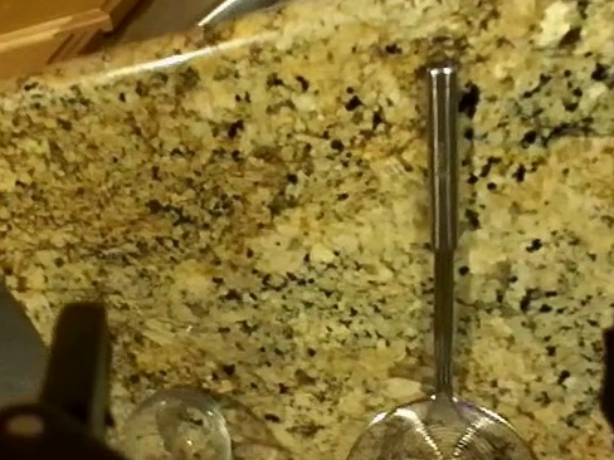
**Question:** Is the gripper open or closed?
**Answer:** It looks open.

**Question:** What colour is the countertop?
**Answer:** The countertop is a speckled yellowish-beige with brown and black flecks.

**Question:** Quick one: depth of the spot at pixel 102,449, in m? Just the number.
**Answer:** 0.108

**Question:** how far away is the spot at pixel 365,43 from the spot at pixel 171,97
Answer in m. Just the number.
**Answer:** 0.126

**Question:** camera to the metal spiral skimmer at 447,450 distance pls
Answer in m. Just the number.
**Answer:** 0.705

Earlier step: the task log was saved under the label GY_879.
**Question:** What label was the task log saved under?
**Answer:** The task log was saved under the label GY_879.

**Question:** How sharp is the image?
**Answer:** Somewhat soft and blurry.

